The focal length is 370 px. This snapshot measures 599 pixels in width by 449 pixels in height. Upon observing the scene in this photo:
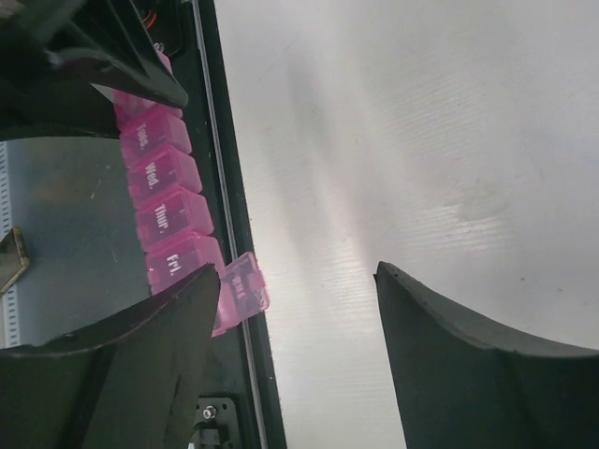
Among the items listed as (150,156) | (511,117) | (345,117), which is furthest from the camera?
(345,117)

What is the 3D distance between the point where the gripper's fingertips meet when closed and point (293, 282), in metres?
0.22

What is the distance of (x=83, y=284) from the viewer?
1.723 ft

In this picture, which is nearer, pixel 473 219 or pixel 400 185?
pixel 473 219

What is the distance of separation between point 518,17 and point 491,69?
42 millimetres

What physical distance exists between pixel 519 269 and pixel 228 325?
0.22 m

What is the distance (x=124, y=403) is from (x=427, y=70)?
12.98 inches

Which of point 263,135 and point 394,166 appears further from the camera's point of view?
point 263,135

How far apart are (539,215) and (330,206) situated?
17.0 centimetres

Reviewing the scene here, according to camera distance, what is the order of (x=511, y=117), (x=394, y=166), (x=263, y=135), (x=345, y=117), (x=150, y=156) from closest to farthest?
(x=150, y=156) < (x=511, y=117) < (x=394, y=166) < (x=345, y=117) < (x=263, y=135)

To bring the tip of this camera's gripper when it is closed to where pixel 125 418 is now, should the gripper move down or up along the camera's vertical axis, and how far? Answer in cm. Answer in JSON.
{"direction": "down", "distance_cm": 1.9}

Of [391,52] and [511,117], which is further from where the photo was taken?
[391,52]

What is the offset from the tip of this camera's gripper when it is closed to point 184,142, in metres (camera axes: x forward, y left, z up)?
(0.079, 0.071, 0.072)

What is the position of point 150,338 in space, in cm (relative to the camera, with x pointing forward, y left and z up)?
(8.1, 3.4, -2.4)

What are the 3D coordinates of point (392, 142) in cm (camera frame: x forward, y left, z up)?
(32.5, -8.2, 7.7)

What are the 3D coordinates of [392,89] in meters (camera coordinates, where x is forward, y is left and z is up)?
(0.326, -0.083, 0.126)

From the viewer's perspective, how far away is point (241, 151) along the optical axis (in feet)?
1.33

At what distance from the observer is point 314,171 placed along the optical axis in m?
0.36

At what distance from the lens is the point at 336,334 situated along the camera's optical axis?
1.126 ft

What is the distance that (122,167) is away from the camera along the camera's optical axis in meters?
0.49

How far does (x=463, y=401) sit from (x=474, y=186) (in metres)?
0.26

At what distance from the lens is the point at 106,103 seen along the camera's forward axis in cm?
23.6

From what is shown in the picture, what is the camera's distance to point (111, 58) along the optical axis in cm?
16.8

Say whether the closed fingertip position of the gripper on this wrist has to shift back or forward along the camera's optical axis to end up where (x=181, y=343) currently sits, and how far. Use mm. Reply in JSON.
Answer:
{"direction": "back", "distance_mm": 48}

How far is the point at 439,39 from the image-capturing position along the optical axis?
12.16 inches

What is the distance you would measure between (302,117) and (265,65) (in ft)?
0.26

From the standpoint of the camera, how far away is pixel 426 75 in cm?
31.3
